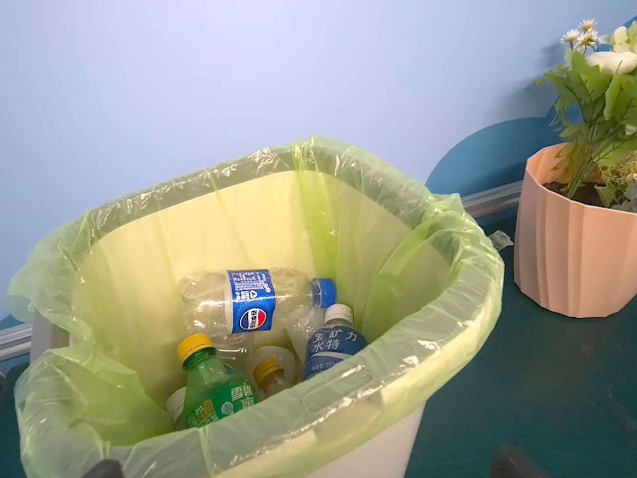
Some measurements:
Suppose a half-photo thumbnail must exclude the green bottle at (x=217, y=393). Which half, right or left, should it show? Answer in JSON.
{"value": "right"}
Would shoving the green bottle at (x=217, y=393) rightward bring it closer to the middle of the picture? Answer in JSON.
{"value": "yes"}
